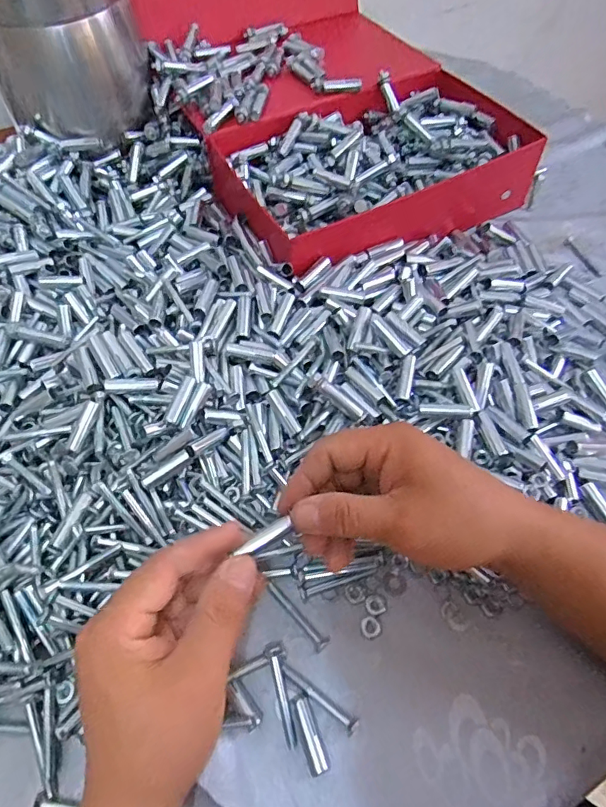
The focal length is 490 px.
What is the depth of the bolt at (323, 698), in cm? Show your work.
Opposite edges: (283, 667), (355, 727)
Real size: about 5.8 cm
Size in the image = sqrt((355 - 283)^2 + (727 - 667)^2) = 94 px
Distance from the camera = focal length * real size / size in the image = 490 * 5.8 / 94 = 30.2 cm
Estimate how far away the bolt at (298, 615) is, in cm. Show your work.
Opposite edges: (266, 587), (324, 647)
Real size: about 5.6 cm
Size in the image = sqrt((324 - 266)^2 + (647 - 587)^2) = 83 px
Distance from the camera = focal length * real size / size in the image = 490 * 5.6 / 83 = 33.1 cm
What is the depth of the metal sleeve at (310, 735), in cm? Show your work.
Opposite edges: (298, 694), (322, 774)
Real size: about 5.0 cm
Size in the image = sqrt((322 - 298)^2 + (774 - 694)^2) = 84 px
Distance from the camera = focal length * real size / size in the image = 490 * 5.0 / 84 = 29.2 cm
